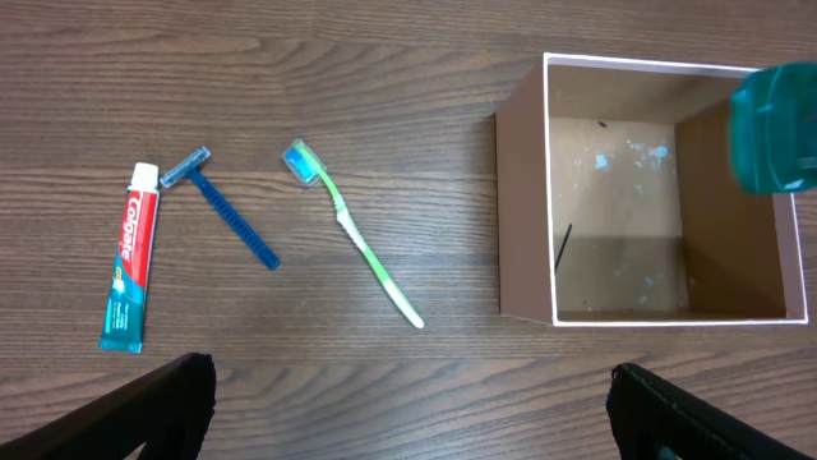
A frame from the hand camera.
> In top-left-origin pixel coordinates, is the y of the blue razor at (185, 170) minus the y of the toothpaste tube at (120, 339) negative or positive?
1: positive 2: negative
2
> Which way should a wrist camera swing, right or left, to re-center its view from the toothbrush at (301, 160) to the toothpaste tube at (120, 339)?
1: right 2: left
2
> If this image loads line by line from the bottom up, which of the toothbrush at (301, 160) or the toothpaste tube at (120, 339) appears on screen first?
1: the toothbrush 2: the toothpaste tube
2
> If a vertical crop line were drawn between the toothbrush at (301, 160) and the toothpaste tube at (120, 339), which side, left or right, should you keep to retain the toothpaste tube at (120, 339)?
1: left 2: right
1
